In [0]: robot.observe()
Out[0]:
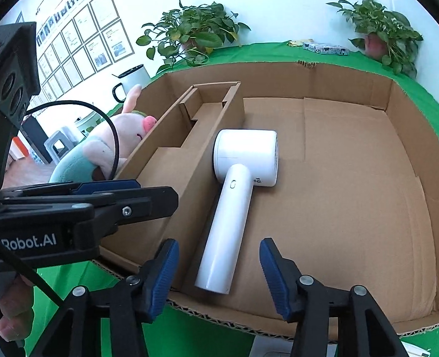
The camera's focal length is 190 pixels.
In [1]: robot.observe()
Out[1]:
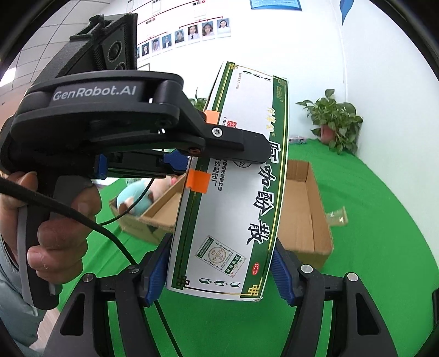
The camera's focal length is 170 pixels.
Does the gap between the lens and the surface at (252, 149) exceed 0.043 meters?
Yes
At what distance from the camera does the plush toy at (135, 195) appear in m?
Maybe 0.355 meters.
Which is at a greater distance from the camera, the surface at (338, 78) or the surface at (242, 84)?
The more distant is the surface at (338, 78).
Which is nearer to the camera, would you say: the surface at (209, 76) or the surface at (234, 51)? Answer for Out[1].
Pretty sure it's the surface at (234, 51).
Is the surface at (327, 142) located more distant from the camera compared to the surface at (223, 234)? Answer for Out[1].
Yes
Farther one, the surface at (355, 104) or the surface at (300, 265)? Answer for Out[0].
That would be the surface at (355, 104).
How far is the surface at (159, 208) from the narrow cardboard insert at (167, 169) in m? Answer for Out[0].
roughly 0.072 meters
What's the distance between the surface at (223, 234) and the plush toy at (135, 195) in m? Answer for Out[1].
Approximately 0.319 meters.
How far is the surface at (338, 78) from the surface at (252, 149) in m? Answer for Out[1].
I get 1.332 meters.
